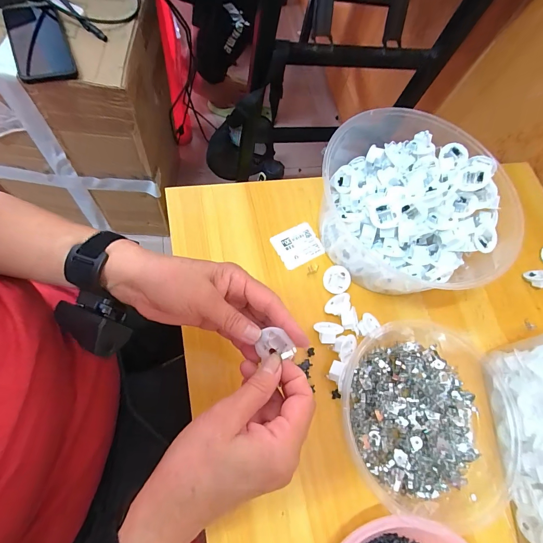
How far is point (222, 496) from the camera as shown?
0.184 metres

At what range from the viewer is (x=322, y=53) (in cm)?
55.3

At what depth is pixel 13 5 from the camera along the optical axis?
460 mm

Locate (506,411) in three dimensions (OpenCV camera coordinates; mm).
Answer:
(258, 153, 343)

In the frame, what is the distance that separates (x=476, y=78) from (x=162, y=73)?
664 millimetres

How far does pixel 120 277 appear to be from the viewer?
24.7cm

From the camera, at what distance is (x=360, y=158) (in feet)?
1.366

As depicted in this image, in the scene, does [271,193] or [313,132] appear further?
[313,132]

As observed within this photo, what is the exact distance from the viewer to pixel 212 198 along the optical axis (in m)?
0.404

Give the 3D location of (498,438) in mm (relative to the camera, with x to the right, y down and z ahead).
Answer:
(254, 187, 350)

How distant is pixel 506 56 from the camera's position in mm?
583

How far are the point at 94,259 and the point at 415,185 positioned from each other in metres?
0.342

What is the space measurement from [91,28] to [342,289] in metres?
0.552

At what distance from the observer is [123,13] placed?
0.507 metres

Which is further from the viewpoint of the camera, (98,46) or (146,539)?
(98,46)

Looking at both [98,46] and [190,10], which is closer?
[98,46]

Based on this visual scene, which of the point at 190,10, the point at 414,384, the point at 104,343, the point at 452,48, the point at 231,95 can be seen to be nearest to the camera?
the point at 104,343

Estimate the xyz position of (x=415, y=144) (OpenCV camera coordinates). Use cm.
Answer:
(18.1, -15.9, 39.3)

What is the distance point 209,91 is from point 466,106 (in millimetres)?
735

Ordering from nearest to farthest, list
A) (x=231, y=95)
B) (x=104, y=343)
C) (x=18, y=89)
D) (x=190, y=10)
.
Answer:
(x=104, y=343) < (x=18, y=89) < (x=190, y=10) < (x=231, y=95)

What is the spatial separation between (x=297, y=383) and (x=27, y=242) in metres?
0.249

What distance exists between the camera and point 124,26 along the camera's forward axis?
492mm

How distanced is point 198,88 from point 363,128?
2.681ft
